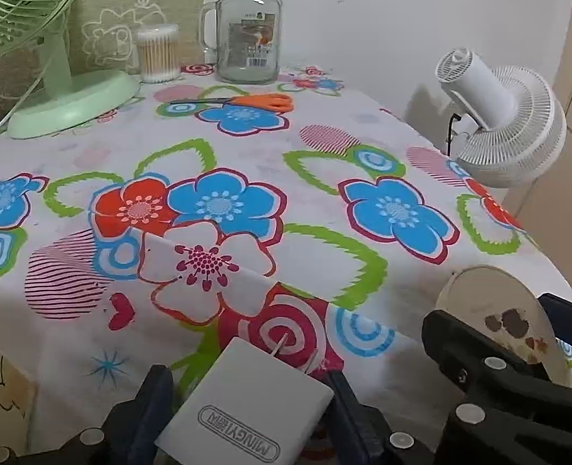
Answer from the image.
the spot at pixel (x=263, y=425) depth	8.5 cm
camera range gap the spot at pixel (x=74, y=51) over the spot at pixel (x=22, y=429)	28.3 cm
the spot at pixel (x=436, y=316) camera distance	11.6 cm
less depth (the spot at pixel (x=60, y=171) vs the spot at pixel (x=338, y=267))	the spot at pixel (x=338, y=267)
